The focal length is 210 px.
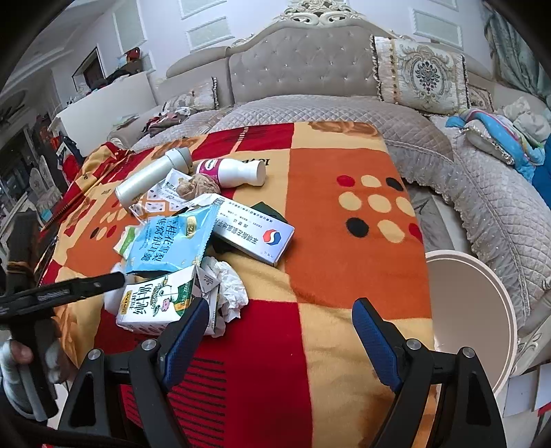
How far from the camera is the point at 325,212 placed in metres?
0.26

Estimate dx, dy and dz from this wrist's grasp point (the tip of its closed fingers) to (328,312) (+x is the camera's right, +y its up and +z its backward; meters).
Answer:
(0.043, -0.023, -0.048)

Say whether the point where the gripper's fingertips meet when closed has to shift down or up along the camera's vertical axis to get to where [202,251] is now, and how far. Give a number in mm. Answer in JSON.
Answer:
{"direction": "up", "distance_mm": 31}

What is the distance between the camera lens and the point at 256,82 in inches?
49.69

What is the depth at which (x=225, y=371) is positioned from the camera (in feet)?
0.51

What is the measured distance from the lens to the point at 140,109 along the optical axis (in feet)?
4.88

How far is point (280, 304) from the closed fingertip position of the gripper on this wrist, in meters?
0.07

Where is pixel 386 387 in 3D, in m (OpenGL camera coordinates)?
(0.086, -0.112, -0.124)

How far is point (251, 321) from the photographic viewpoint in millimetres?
185

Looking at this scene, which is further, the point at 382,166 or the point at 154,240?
the point at 382,166

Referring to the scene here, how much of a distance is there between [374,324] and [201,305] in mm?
86

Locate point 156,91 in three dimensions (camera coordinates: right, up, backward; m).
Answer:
(-1.305, 1.646, -1.564)

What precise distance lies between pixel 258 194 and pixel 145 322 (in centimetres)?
23.1

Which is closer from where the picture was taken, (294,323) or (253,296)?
(294,323)

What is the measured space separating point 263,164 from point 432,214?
97.3cm

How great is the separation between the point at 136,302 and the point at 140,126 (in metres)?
1.88

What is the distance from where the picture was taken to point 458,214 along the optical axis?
2.615 ft

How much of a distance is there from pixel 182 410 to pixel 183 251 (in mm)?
153

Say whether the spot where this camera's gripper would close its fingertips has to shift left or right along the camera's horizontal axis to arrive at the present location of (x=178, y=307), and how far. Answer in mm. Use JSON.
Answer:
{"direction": "left", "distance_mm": 71}

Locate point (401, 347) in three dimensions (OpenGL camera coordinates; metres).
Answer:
(0.050, -0.041, -0.068)

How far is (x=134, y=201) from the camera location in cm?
33.2

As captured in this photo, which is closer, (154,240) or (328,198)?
(154,240)

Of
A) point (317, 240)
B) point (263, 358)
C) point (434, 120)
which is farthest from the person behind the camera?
point (434, 120)

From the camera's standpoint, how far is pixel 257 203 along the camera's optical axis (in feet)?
0.97

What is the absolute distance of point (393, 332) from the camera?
78mm

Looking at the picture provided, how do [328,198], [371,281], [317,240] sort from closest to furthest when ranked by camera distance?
[371,281] → [317,240] → [328,198]

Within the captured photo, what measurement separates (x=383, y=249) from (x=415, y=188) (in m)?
1.06
